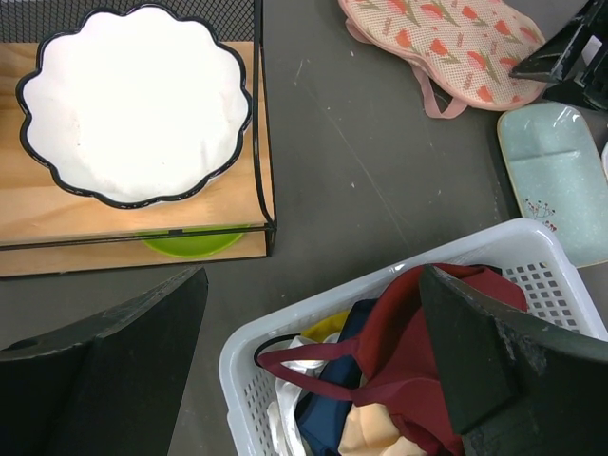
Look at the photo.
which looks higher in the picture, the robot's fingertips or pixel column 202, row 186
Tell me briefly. In the picture, pixel column 202, row 186 appears higher than the robot's fingertips.
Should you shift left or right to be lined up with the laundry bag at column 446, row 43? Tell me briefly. Right, no doubt.
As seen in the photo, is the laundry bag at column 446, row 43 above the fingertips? Yes.
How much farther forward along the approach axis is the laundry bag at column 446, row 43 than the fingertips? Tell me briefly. 39.4 centimetres or so.
